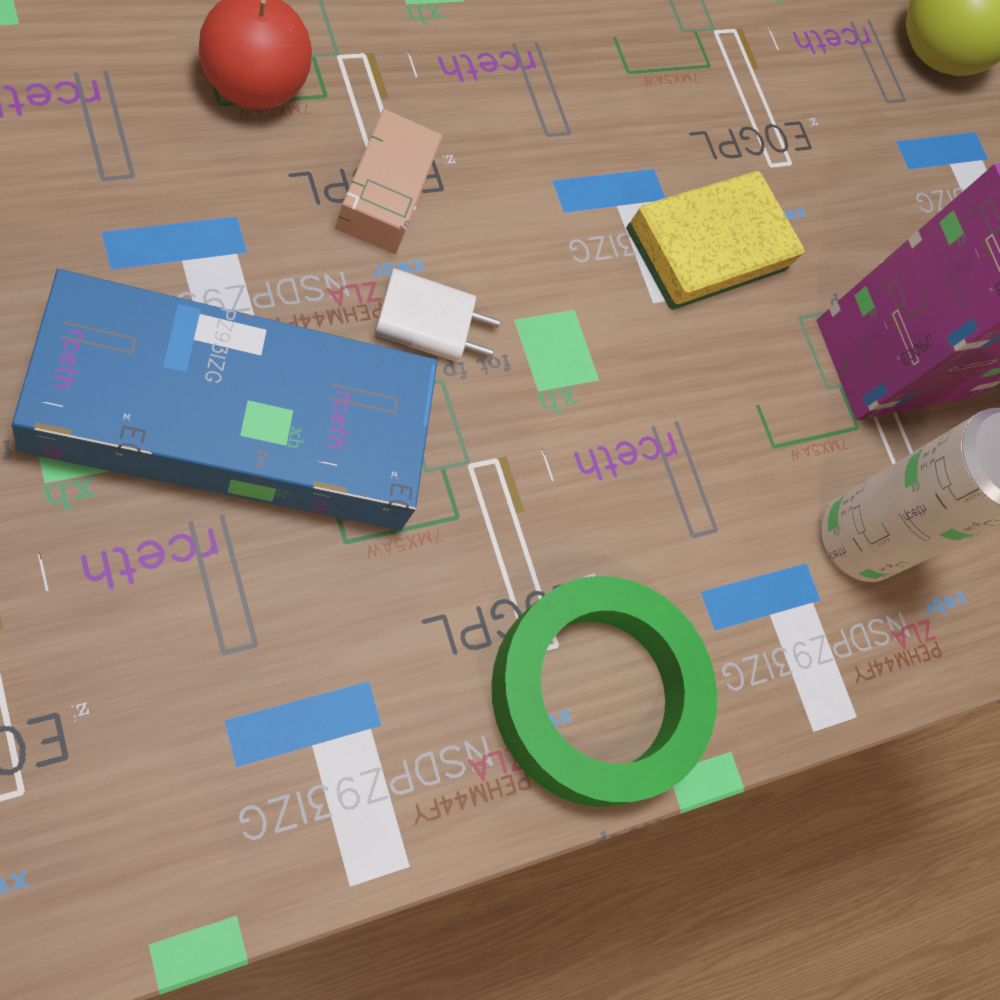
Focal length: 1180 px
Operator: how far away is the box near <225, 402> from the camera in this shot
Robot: Approximately 56.0 cm
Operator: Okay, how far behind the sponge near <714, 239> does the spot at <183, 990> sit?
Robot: Approximately 50.0 cm
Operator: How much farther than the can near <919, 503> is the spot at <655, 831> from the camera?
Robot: Approximately 80.1 cm
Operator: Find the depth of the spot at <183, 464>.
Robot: Approximately 55.0 cm
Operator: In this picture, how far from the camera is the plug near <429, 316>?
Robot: Approximately 63.2 cm
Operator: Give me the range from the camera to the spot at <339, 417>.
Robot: Approximately 57.4 cm
